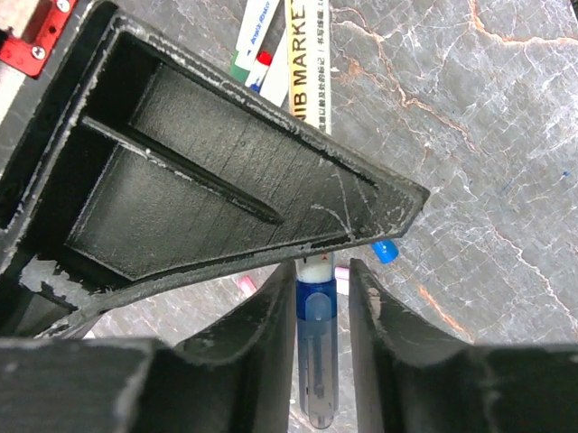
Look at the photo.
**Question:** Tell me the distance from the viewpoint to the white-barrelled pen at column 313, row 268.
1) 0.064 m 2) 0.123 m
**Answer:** 2) 0.123 m

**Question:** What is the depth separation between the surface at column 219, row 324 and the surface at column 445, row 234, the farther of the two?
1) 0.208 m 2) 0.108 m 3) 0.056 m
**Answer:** 1) 0.208 m

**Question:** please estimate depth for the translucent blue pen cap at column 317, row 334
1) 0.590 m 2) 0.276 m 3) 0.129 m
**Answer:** 3) 0.129 m

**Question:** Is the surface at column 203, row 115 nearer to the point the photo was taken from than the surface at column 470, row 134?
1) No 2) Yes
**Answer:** 2) Yes

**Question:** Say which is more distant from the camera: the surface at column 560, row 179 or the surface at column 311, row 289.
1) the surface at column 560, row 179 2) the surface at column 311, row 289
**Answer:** 1) the surface at column 560, row 179

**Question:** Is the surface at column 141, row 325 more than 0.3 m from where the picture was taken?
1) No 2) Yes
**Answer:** 2) Yes

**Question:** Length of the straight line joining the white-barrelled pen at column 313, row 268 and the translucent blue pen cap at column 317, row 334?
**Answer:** 0.023 m.

